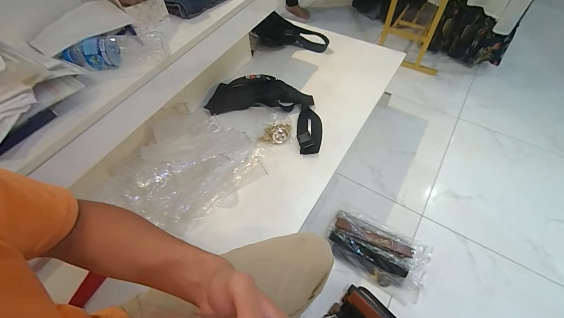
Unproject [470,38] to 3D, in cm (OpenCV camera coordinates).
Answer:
(103.4, -65.7, 143.8)

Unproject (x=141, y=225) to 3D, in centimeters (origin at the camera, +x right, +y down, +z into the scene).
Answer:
(-18.4, 8.7, 34.3)

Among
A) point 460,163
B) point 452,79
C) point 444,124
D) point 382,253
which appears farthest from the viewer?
point 452,79

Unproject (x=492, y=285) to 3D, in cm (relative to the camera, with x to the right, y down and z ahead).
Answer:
(70.0, 41.9, 87.1)

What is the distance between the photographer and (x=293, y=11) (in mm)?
1944

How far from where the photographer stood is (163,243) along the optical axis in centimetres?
32.6

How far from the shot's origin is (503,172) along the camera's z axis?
3.689 ft

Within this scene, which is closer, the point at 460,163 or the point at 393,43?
the point at 460,163

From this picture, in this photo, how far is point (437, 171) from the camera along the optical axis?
1.12 m

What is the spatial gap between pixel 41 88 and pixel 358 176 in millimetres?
991

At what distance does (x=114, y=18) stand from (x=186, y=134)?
32.9cm

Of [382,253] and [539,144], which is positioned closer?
[382,253]

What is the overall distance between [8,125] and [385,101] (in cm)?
134.1

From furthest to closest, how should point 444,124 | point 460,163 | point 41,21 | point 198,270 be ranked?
point 444,124 > point 460,163 > point 41,21 > point 198,270

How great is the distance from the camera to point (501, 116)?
4.288ft

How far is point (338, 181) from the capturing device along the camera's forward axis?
1.07 m

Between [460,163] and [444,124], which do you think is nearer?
[460,163]

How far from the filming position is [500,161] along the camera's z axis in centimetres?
116.2

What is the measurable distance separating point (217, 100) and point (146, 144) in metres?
0.28

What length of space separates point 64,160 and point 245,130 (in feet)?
1.58

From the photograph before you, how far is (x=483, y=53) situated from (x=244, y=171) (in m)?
1.52

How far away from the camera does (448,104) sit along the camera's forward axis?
136.1cm

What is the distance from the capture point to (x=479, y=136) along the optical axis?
1240 mm
